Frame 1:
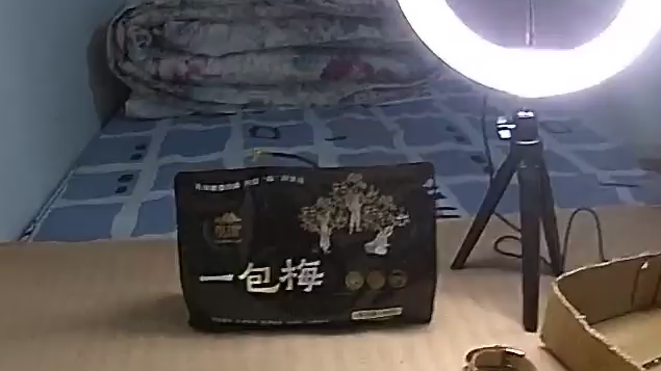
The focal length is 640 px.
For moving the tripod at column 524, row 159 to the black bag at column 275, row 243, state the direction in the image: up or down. down
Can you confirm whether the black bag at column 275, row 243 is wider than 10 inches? no
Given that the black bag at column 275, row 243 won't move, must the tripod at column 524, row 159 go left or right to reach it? left
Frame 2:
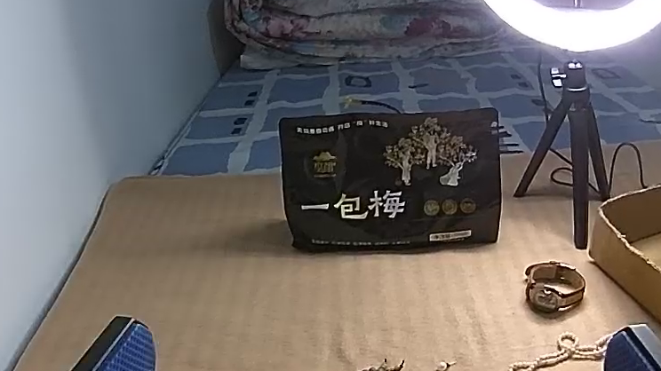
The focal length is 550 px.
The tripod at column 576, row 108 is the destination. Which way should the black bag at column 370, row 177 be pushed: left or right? right
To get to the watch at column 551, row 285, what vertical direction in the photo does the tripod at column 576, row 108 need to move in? down
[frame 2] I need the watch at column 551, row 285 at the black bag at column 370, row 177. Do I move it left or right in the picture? left
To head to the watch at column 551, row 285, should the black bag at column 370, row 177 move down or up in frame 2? down
